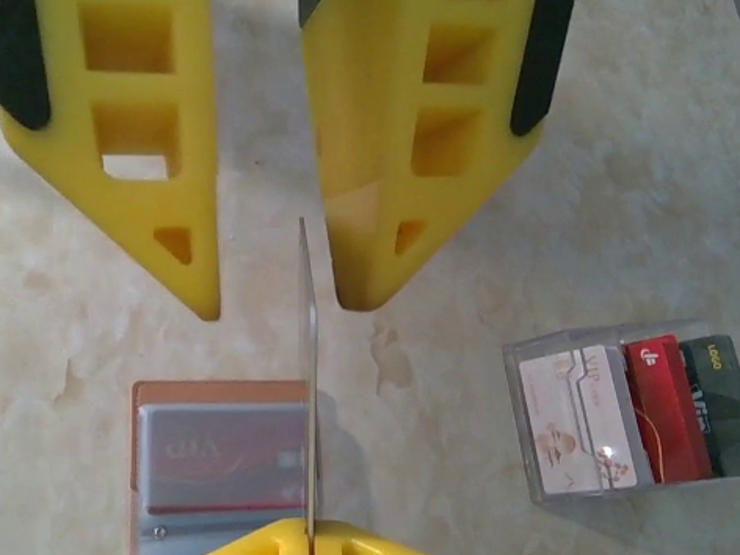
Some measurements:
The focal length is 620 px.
### So how long's the dull red credit card at pixel 657,378? Roughly is fine.
It measures roughly 86 mm.

### Where along the depth axis is the dull red credit card at pixel 657,378, counting from the camera? Roughly is fine.
I'd estimate 377 mm.

